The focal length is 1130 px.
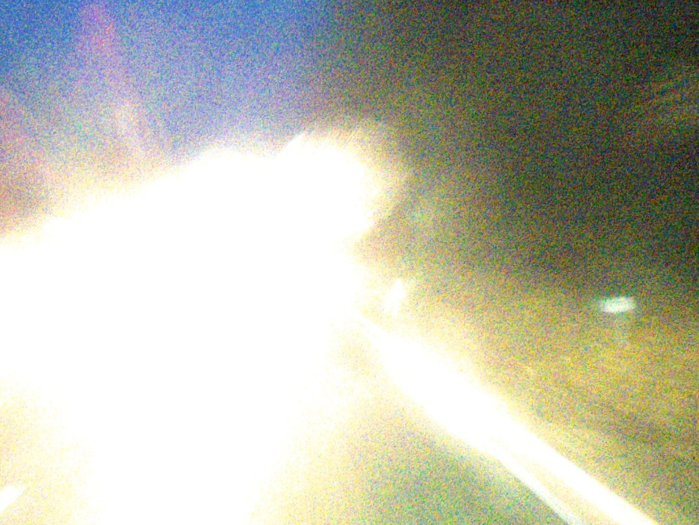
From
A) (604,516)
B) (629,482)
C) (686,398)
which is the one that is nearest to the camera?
(604,516)

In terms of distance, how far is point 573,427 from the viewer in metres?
9.30

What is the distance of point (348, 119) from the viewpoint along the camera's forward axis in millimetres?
53250

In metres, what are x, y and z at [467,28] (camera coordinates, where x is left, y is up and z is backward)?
(-3.56, 6.73, -34.22)

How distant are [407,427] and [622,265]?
742cm

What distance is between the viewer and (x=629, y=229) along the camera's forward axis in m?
18.6

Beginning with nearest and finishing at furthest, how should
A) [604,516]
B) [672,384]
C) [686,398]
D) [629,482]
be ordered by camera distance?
[604,516], [629,482], [686,398], [672,384]

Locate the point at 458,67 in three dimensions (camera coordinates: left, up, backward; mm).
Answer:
(-3260, 5572, -33962)

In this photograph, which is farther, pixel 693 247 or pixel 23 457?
pixel 693 247

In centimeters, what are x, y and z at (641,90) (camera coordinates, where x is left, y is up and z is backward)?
(-494, 278, -1933)

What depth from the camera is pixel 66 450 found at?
29.6 feet

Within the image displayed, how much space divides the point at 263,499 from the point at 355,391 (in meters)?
5.64

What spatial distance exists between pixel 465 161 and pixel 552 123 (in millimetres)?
11850

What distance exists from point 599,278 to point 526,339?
1522 millimetres

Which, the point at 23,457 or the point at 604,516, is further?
the point at 23,457

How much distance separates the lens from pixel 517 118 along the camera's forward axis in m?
31.6

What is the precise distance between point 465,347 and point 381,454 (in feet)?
29.3

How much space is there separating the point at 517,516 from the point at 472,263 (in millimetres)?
24523

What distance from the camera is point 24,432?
9374 mm

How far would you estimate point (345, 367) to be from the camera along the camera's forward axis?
50.4ft

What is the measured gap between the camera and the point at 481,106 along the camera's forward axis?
35.7m

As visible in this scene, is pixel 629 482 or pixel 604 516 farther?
pixel 629 482

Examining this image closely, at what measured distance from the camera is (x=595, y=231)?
2076 centimetres
